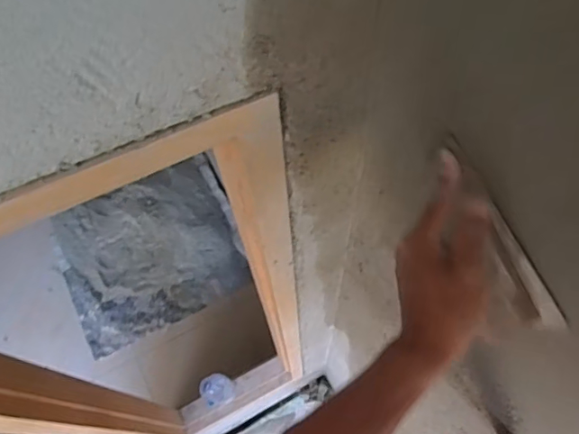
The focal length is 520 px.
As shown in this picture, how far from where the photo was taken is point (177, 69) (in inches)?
13.66

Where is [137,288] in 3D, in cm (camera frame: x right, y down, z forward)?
(-73.2, 34.7, 256.9)

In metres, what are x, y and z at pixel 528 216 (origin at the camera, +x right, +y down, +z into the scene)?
(0.163, 0.000, 0.339)

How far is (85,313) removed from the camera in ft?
8.44

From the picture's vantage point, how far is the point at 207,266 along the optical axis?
2.63m

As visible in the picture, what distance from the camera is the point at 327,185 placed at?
1.984 ft

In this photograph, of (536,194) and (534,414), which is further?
(534,414)

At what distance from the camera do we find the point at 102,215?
261.9 centimetres

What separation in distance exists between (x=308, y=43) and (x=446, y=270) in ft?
0.64

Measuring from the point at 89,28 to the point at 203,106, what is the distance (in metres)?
0.11

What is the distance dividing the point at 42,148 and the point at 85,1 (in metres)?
0.11

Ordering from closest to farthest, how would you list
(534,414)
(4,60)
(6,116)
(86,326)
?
(4,60)
(6,116)
(534,414)
(86,326)

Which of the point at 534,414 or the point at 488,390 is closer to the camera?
the point at 534,414

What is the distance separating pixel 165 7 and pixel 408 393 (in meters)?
0.29

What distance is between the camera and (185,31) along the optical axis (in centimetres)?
32.5

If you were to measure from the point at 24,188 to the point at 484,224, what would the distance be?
331 millimetres

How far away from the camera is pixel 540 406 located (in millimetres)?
445

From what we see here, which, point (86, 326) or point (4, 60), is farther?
point (86, 326)

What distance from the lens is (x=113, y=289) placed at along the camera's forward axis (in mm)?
2575

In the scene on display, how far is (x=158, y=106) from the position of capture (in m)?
0.37

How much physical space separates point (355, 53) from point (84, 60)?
8.11 inches

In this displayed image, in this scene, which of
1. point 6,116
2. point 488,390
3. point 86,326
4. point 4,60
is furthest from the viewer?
point 86,326

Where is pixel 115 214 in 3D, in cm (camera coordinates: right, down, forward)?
(-85.6, -1.2, 263.1)
